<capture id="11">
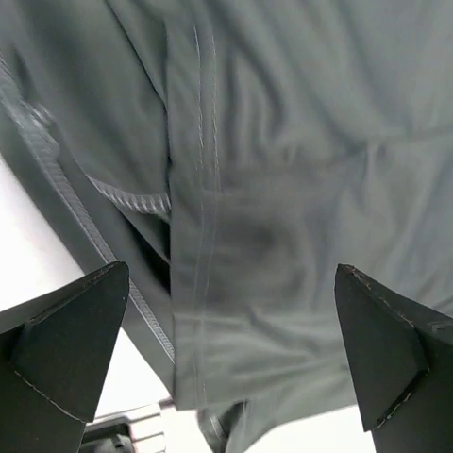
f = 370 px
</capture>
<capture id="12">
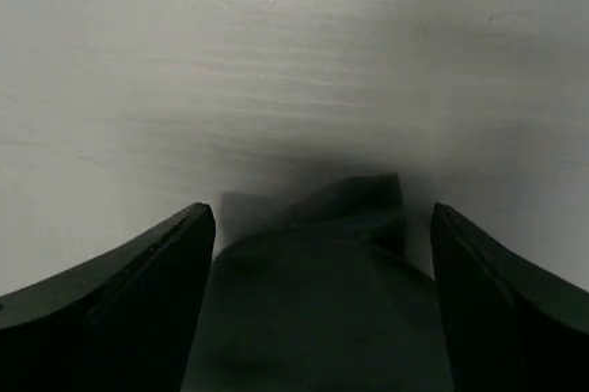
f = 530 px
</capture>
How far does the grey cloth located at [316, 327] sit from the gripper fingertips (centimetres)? 3.4 centimetres
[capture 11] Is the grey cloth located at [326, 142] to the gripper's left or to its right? right
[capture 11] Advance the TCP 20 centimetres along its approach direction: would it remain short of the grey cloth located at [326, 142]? no
